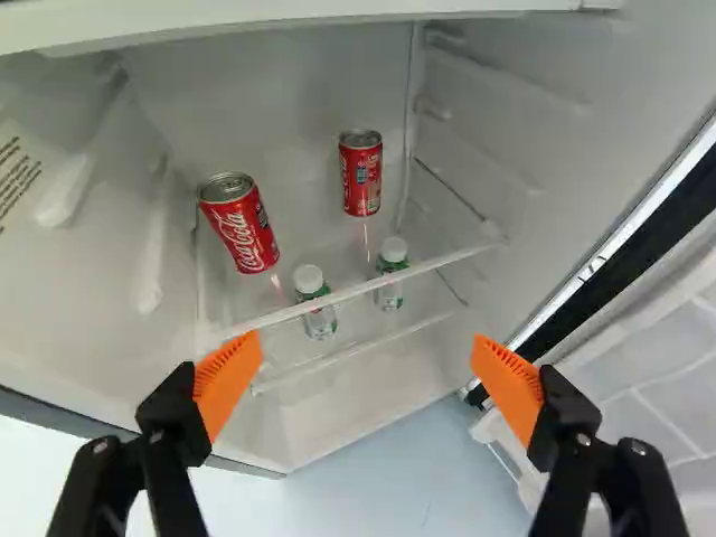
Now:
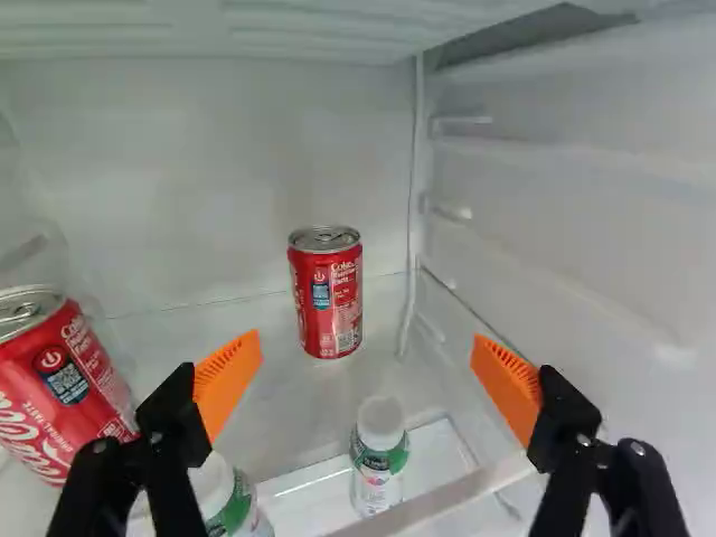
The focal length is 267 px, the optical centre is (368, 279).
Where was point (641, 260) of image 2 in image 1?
[529, 146]
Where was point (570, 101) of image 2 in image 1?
[508, 43]
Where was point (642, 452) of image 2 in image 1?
on the gripper
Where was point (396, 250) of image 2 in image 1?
[395, 143]
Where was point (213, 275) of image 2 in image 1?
[269, 170]
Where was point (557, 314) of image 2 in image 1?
[492, 181]
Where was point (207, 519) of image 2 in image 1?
[316, 290]
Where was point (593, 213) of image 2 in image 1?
[513, 118]
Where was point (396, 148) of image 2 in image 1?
[397, 56]
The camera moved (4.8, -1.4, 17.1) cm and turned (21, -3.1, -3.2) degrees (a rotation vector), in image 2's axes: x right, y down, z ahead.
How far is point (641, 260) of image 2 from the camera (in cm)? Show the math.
Same point in image 1: (529, 146)
Lens distortion: small
With the camera's turn undone = (529, 146) rotated by (-21, 3.1, 3.2) degrees = (536, 260)
Shift in x = 536 - 641 = -105 px
Pixels from centre = 536 - 368 = 168 px
Depth = (focal length * move right - pixels from centre * move ahead) / shift = (267 * 4.8 - 168 * 17.1) / (-105) = (1281.6 - 2872.8) / (-105) = -1591.2 / (-105) = 15.2 cm
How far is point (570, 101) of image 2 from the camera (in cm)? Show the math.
Same point in image 1: (508, 43)
Lens distortion: small
With the camera's turn undone = (508, 43) rotated by (-21, 3.1, 3.2) degrees = (505, 182)
Shift in y = 182 - 101 = 81 px
Pixels from centre = 182 - 279 = -97 px
Depth = (focal length * move down - pixels from centre * move ahead) / shift = (267 * (-1.4) - (-97) * 17.1) / 81 = (-373.8 - (-1658.7)) / 81 = 1284.9 / 81 = 15.9 cm
